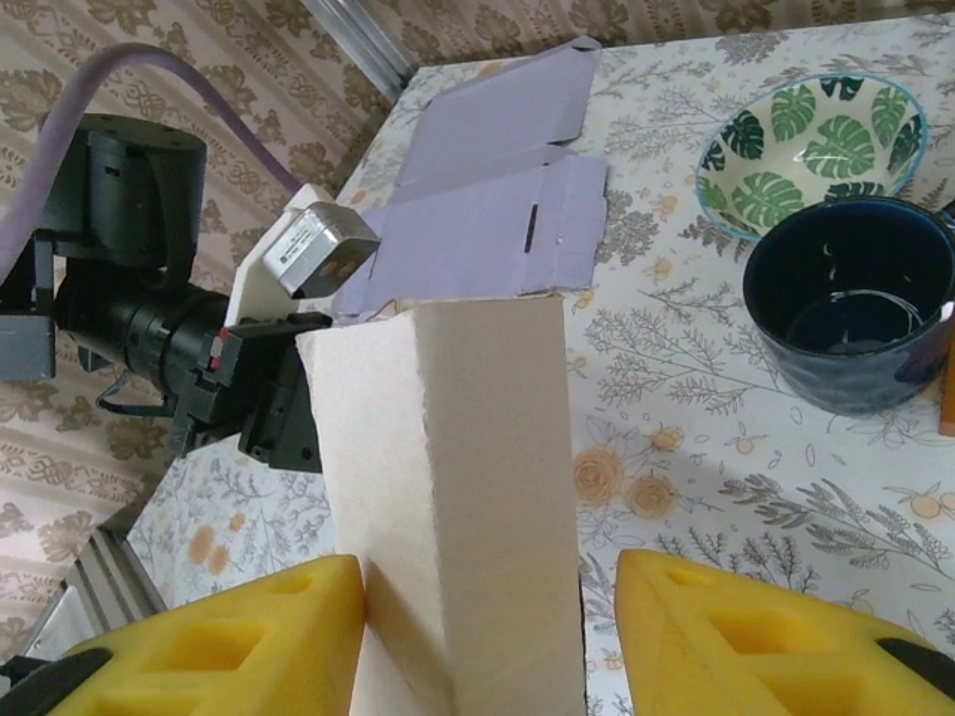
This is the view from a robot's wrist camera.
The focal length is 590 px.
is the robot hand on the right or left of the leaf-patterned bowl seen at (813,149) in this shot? left
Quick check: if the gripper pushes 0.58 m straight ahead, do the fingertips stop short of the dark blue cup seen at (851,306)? no
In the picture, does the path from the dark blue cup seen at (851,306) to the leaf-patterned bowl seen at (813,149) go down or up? up
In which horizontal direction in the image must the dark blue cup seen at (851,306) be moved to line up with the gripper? left
